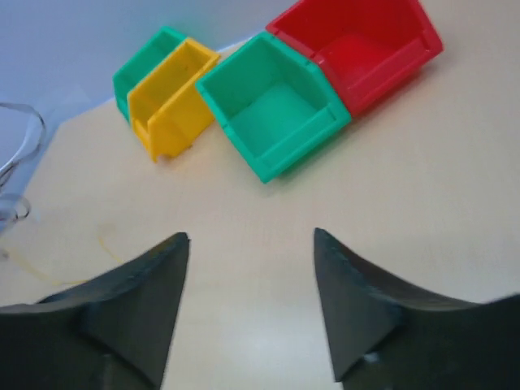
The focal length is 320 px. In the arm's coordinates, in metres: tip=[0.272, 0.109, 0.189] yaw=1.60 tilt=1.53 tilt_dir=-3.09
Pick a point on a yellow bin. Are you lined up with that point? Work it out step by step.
Yellow bin: pixel (171, 114)
Where the gripper would land if lowered straight down: (357, 328)
Gap right in the image ≈ -0.185 m
Gap up in the image ≈ 0.294 m
Image right, in the arm's axes = (cos(yaw), sin(yaw)) = (cos(1.60), sin(1.60)) = (-0.029, 1.000)
Image up, in the arm's axes = (-sin(yaw), cos(yaw)) = (-1.000, -0.029)
Move = gap right * image right + gap up * image up = -0.185 * (-0.029, 1.000) + 0.294 * (-1.000, -0.029) = (-0.289, -0.194) m
Target = tip + move = (0.272, 0.109) + (-0.289, -0.194) = (-0.017, -0.085) m
Length of the move = sqrt((-0.289)^2 + (-0.194)^2) = 0.348 m
Lined up (within 0.02 m)? 0.348 >= 0.02, so no
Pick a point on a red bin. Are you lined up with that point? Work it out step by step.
Red bin: pixel (367, 44)
Where the gripper would land if lowered straight down: (357, 328)
Gap right in the image ≈ 0.087 m
Gap up in the image ≈ 0.351 m
Image right, in the arm's axes = (cos(yaw), sin(yaw)) = (cos(1.60), sin(1.60)) = (-0.029, 1.000)
Image up, in the arm's axes = (-sin(yaw), cos(yaw)) = (-1.000, -0.029)
Move = gap right * image right + gap up * image up = 0.087 * (-0.029, 1.000) + 0.351 * (-1.000, -0.029) = (-0.354, 0.077) m
Target = tip + move = (0.272, 0.109) + (-0.354, 0.077) = (-0.082, 0.186) m
Length of the move = sqrt((-0.354)^2 + 0.077^2) = 0.362 m
Lined up (within 0.02 m)? 0.362 >= 0.02, so no
